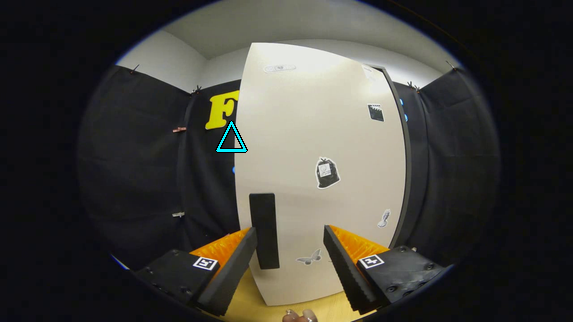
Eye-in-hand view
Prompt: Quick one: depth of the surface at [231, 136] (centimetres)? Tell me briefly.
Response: The range from the camera to the surface at [231, 136] is 80.1 cm.

